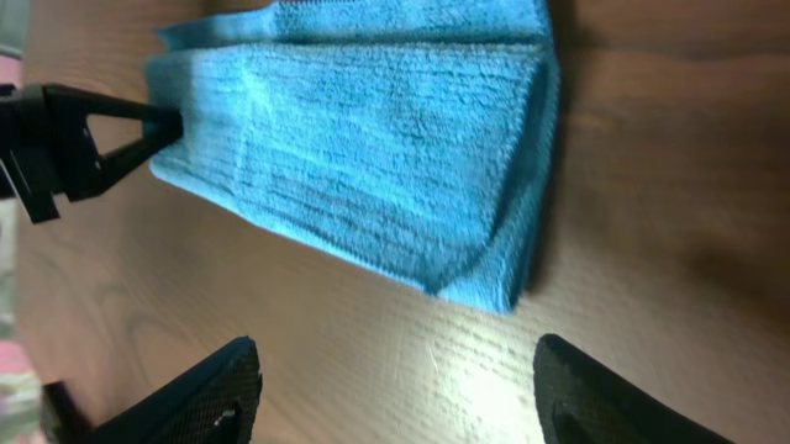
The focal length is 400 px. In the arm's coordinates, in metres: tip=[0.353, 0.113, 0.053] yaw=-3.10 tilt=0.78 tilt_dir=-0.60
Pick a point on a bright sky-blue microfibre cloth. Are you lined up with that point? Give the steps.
Bright sky-blue microfibre cloth: at (368, 106)
Going straight down, the gripper lands at: (504, 316)
Offset right in the image ~ -0.045 m
Offset up in the image ~ 0.079 m
Image right, in the arm's axes = (cos(yaw), sin(yaw)) = (cos(-3.10), sin(-3.10)) = (-0.999, -0.042)
Image up, in the arm's axes = (-sin(yaw), cos(yaw)) = (0.042, -0.999)
Move = offset right * image right + offset up * image up = -0.045 * (-0.999, -0.042) + 0.079 * (0.042, -0.999) = (0.048, -0.077) m
Goal = tip + move = (0.353, 0.113) + (0.048, -0.077) = (0.401, 0.036) m
Length of the move = sqrt(0.048**2 + (-0.077)**2) = 0.091 m
Lined up (within 0.02 m)? 0.091 >= 0.02, so no
